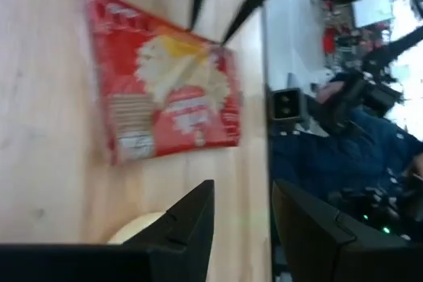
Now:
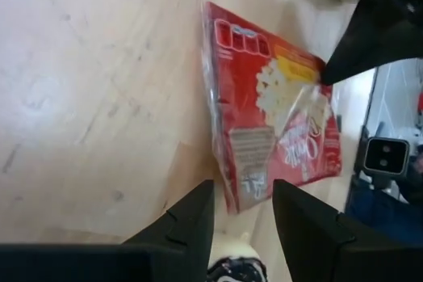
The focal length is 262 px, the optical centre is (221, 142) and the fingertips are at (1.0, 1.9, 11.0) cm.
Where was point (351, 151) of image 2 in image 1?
[258, 108]
